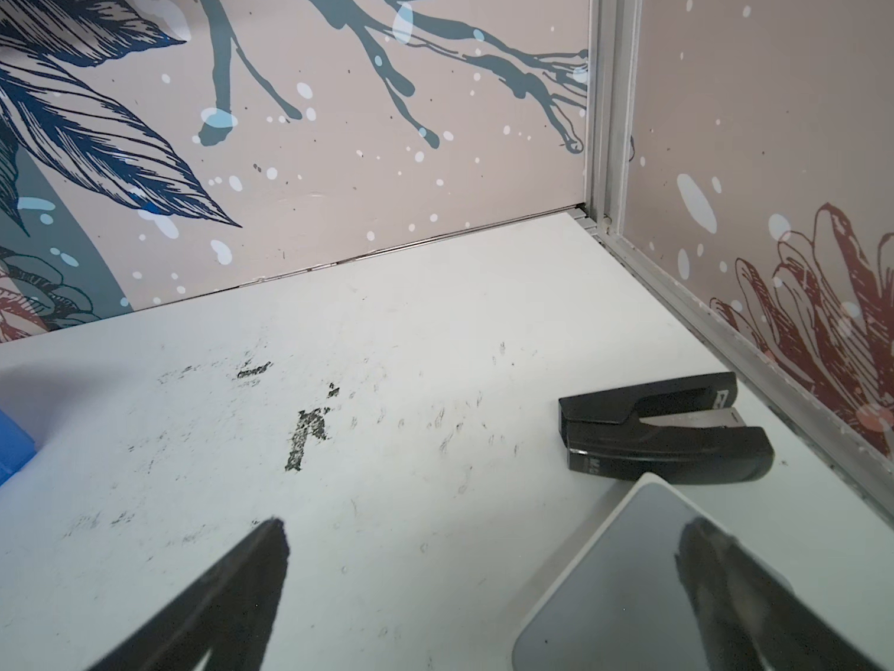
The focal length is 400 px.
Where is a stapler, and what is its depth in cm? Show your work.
Location: (698, 445)
Edge pixels: (566, 446), (745, 425)
Apparent size = √((745 − 566)² + (446 − 425)²) = 180 px
Physical size ≈ 9.3 cm
Depth = focal length × physical size / apparent size = 400 × 9.3 / 180 = 20.7 cm
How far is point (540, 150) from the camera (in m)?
0.479
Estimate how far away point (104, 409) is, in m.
0.305
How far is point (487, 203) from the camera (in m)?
0.497
